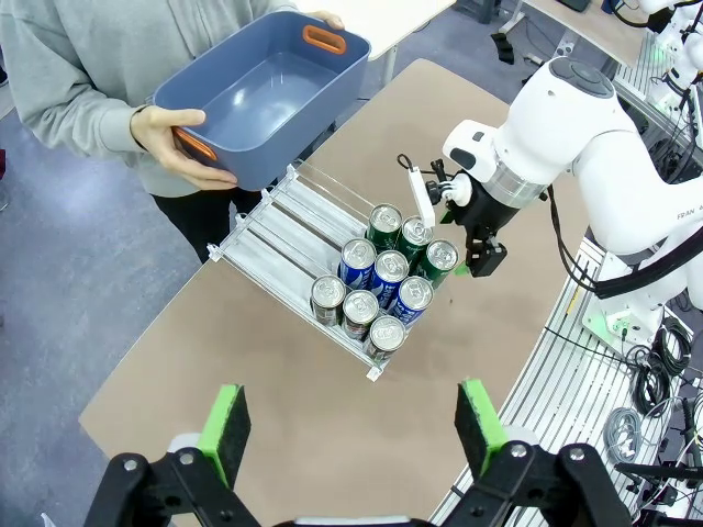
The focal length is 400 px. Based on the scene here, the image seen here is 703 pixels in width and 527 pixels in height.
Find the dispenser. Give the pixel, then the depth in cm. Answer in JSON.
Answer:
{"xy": [280, 225], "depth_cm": 74.4}

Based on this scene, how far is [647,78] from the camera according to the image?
53.07 inches

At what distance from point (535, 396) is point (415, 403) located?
1.112 feet

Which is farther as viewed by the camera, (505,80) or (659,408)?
(505,80)

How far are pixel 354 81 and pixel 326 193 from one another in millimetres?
284

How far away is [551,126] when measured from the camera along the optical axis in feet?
1.091

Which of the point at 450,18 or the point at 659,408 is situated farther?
the point at 450,18

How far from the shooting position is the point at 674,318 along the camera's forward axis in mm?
870

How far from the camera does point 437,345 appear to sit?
2.239ft

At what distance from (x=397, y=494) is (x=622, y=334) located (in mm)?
674

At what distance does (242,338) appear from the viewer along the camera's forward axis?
2.174ft

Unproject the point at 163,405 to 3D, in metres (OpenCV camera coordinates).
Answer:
(-0.331, 0.243, 0.604)

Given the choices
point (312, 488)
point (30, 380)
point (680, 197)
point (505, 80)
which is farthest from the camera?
point (505, 80)

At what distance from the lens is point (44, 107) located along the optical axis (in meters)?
0.405

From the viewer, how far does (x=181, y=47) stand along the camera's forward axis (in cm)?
49.7

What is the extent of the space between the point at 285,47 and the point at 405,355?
1.868ft

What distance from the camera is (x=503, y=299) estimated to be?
28.54 inches

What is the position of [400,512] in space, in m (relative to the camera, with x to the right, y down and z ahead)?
(0.078, 0.410, 0.568)
